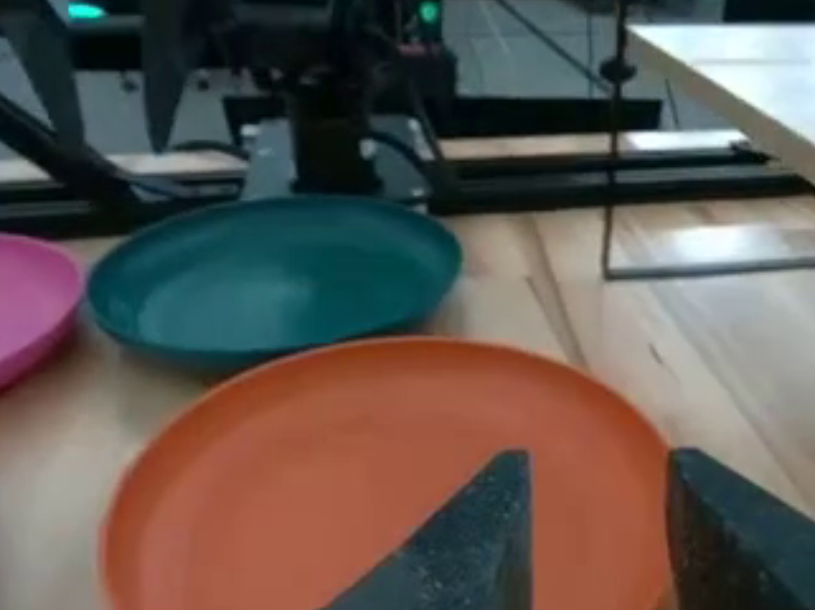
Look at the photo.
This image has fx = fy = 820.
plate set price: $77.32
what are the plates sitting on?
the plates are sitting on a light wooden surface.

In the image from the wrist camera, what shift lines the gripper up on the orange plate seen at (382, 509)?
Slide 70 mm left and 120 mm down.

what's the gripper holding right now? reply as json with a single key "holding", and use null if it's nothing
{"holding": null}

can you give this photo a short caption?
three colorful plates sit in front of a robot's open gripper, with more robot hardware behind them.

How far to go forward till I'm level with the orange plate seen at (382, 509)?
Around 180 mm forward.

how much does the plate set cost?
the plate set costs $77.32.

